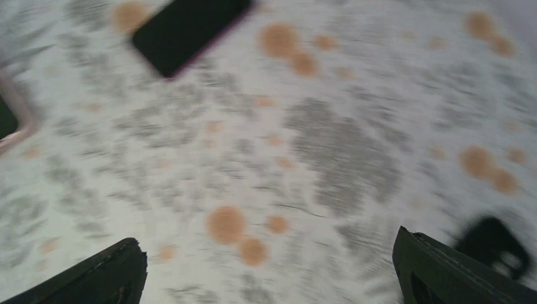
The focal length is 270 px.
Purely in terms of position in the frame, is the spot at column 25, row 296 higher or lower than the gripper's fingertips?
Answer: lower
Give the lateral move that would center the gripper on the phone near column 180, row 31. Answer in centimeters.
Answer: 11.1 centimetres left
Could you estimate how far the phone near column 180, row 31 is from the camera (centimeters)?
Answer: 30.7 centimetres
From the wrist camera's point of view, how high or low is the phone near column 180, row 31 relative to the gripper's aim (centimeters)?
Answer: 6.6 centimetres up
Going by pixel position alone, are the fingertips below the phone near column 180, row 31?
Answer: yes
